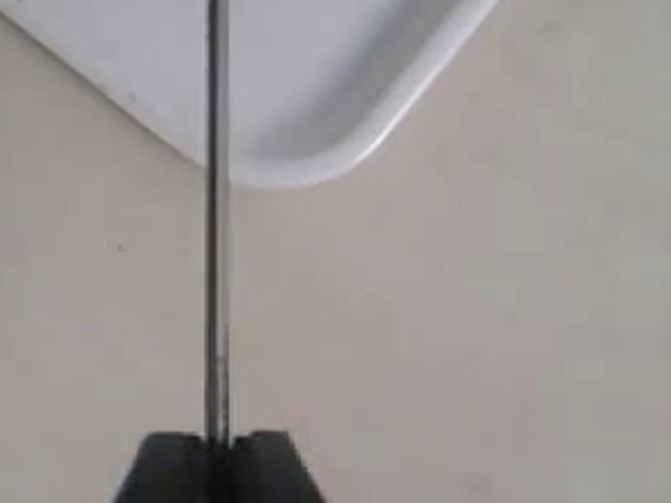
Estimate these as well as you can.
distance from camera to pixel column 624, row 16	0.251 m
pixel column 198, row 317 z distance from camera	0.257 m
direct distance pixel column 124, row 412–pixel column 344, row 16	0.106 m
range to pixel column 528, row 439	0.242 m
